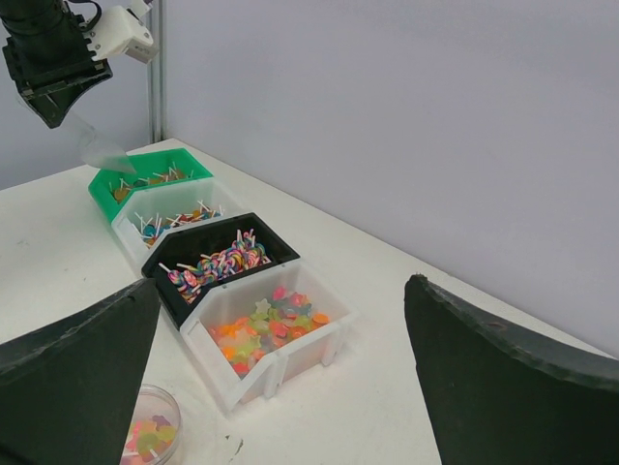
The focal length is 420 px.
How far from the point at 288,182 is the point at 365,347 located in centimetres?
41.0

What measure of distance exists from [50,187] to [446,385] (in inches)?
32.09

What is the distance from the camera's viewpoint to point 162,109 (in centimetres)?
98.8

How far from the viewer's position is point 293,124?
798 mm

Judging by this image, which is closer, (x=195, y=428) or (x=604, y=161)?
(x=195, y=428)

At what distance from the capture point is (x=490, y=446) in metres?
0.090

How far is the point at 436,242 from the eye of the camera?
0.720 metres

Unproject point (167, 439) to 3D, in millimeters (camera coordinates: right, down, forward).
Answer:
(-140, 204, 401)

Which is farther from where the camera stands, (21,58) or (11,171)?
(11,171)

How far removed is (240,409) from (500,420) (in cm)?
41.7

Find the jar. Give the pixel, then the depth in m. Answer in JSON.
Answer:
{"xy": [149, 435], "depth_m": 0.400}

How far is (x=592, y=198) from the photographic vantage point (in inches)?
22.27

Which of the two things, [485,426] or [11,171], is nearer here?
[485,426]

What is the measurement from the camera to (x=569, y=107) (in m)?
0.542

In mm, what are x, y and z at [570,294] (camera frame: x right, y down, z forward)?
(379, 90, 628)

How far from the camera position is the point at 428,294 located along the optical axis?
0.127 meters

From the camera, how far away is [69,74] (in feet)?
1.441

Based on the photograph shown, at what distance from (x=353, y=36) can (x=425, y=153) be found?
216mm
